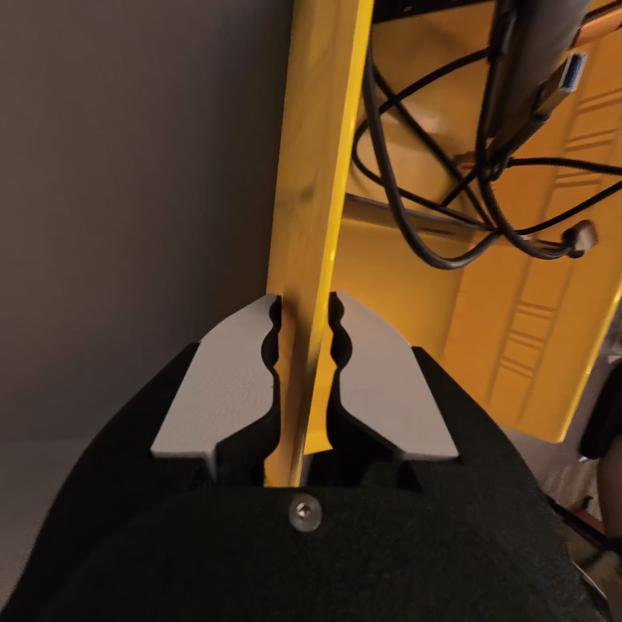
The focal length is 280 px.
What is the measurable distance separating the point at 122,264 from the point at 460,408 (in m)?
0.17

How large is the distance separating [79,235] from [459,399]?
183mm

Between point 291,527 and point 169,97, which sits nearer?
point 291,527

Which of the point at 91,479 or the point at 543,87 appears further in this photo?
the point at 543,87

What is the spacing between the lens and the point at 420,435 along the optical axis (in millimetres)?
66

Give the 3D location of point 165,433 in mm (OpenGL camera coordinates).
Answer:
(-34, -28, -65)

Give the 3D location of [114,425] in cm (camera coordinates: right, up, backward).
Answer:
(-4.7, -2.7, -6.6)

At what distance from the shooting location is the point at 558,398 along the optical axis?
0.21 meters

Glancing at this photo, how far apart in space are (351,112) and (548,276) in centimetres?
20.9

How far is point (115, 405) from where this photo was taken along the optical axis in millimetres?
171

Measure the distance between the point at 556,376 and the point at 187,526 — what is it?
0.26 meters

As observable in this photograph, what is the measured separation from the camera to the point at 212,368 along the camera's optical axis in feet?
0.27

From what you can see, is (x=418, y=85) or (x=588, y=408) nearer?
(x=418, y=85)

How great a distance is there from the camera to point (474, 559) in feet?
0.14

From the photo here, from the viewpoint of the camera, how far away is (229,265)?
17.9 cm

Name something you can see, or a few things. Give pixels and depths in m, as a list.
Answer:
- blue USB port (574, 71): 0.091 m
- small plug (581, 237): 0.173 m
- grey hub (541, 49): 0.120 m
- yellow bin (322, 159): 0.101 m

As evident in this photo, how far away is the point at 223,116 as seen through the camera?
157mm

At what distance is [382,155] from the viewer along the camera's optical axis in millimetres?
108
